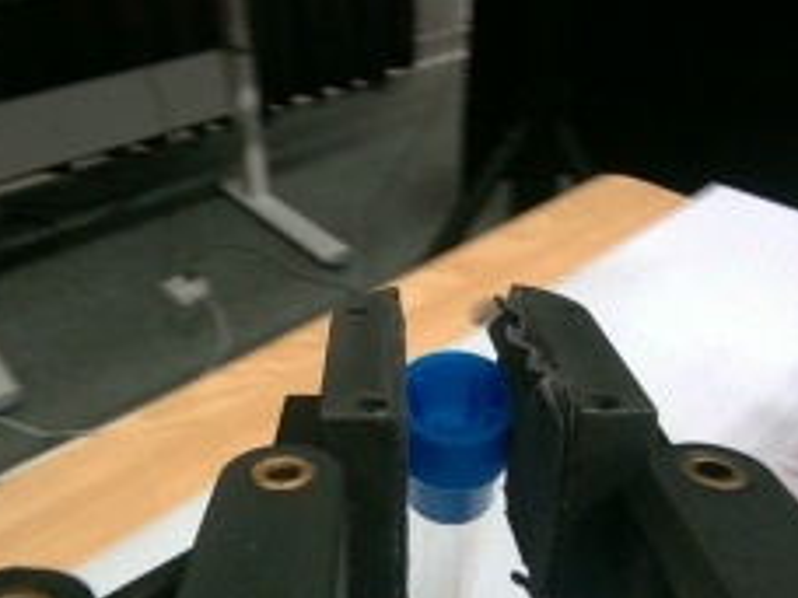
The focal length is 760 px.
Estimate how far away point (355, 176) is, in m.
2.02
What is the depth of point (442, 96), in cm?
249.6
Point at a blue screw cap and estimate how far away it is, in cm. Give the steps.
Pixel: (460, 407)
Edges: (458, 354), (464, 522)
Size in pixels = √((464 - 458)² + (522 - 354)²) = 168 px
True size ≈ 2.1 cm
Distance from the camera = focal length × true size / size in pixels = 760 × 2.1 / 168 = 9.5 cm
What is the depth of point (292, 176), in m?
2.03
